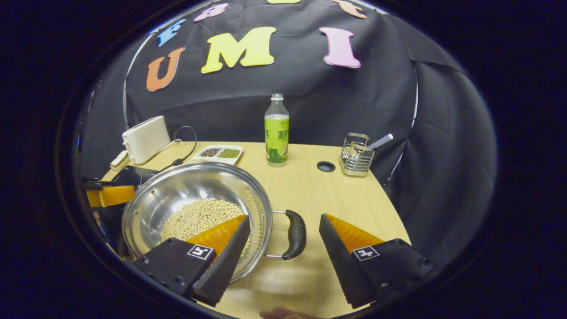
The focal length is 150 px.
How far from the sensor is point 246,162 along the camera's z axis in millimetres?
409

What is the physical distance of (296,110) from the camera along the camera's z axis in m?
0.577

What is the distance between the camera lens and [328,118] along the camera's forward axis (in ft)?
1.933

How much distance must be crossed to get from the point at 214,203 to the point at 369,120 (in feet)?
2.363

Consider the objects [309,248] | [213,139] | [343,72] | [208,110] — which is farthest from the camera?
[213,139]

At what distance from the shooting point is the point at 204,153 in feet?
1.400

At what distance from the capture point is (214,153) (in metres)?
0.431

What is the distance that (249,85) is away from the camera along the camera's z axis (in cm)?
51.5

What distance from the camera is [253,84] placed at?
0.513 meters

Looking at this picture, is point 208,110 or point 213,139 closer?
point 208,110

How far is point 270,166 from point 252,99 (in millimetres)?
369

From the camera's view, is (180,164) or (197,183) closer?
(197,183)

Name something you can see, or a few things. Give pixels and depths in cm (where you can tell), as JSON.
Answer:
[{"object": "green bottle", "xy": [276, 130], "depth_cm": 33.4}, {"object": "wire caddy", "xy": [356, 157]}]

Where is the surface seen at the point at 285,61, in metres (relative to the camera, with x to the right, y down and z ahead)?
(0.003, -0.486, 0.456)

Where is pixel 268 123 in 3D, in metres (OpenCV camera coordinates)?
(-0.039, -0.109, 0.331)

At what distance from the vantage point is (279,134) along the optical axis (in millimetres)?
340

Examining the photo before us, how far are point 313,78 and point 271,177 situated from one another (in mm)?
492

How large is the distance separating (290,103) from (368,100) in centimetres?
36.9
